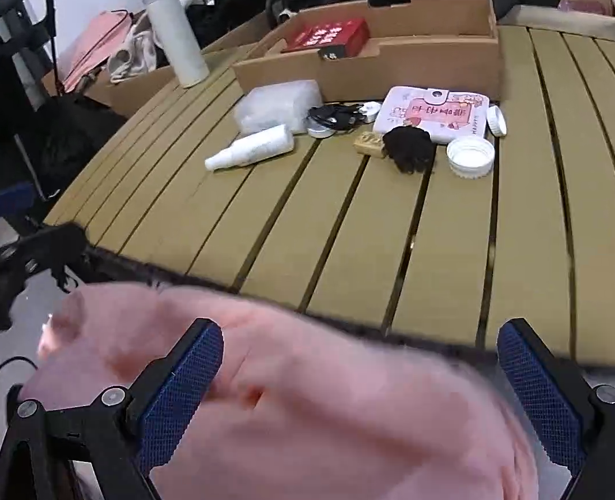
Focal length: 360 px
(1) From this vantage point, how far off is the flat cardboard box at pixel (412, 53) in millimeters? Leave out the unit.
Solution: 307
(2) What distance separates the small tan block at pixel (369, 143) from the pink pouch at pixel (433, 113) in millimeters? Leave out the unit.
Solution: 68
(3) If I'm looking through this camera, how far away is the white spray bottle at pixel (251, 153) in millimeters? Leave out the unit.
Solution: 344
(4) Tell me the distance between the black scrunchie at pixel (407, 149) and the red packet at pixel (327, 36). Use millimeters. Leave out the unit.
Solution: 306
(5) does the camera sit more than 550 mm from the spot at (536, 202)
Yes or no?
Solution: no
